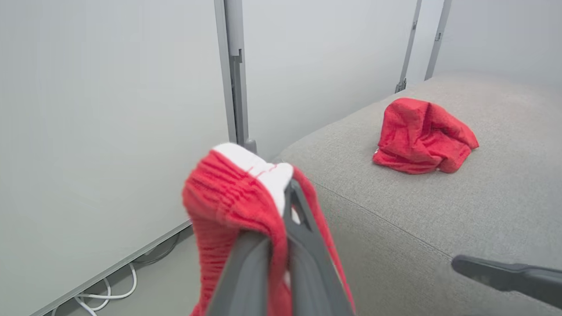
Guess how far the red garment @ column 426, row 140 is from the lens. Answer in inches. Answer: 18.7 inches
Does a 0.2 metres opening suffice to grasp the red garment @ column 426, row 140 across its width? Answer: yes
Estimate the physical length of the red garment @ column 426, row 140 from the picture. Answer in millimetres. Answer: 163 millimetres
